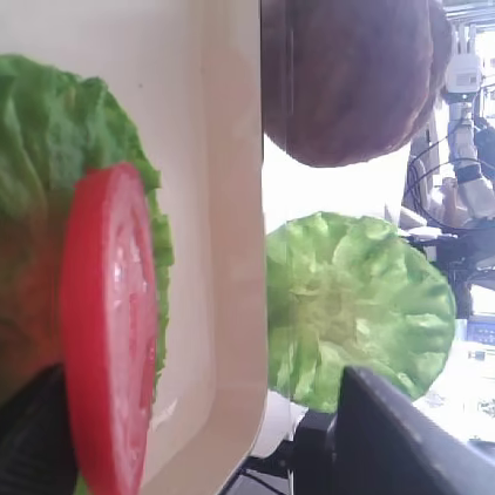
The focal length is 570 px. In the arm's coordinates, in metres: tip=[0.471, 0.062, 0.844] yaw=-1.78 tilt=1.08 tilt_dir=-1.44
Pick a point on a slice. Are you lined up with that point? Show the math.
Slice: pixel (110, 352)
Where the gripper would land if lowered vertically: (41, 360)
Gap right in the picture ~ -0.026 m (measured in the arm's xy plane; from this camera angle, the point appears right of the landing spot)
Gap up in the picture ~ 0.013 m
Picture right, in the arm's axes = (cos(yaw), sin(yaw)) = (cos(-1.78), sin(-1.78)) = (-0.208, -0.978)
Picture up, in the arm's axes = (-sin(yaw), cos(yaw)) = (0.978, -0.208)
Move = gap right * picture right + gap up * picture up = -0.026 * (-0.208, -0.978) + 0.013 * (0.978, -0.208) = (0.018, 0.023) m
New position = tip + move = (0.471, 0.062) + (0.018, 0.023) = (0.489, 0.085) m
Distance to move = sqrt(0.018**2 + 0.023**2) = 0.029 m
Lined up (within 0.02 m)? 0.029 >= 0.02, so no
